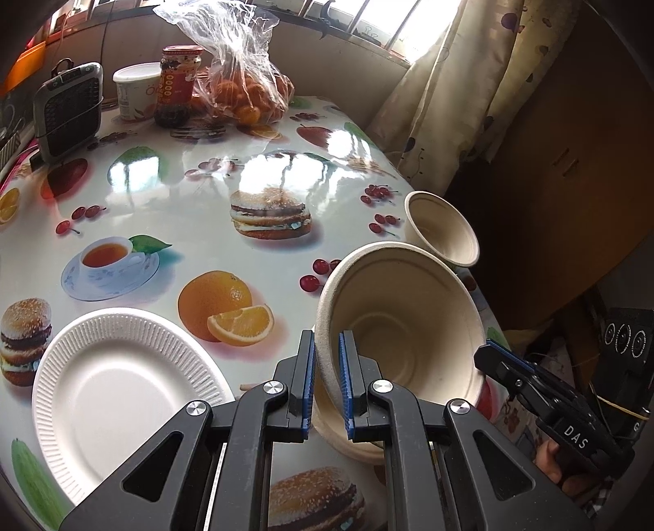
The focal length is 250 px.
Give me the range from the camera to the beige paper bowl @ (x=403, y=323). 7.3 inches
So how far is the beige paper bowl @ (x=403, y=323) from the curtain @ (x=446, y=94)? 22.2 inches
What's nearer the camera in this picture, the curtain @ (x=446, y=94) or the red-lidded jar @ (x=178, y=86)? the red-lidded jar
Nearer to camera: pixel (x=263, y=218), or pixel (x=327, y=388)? pixel (x=327, y=388)
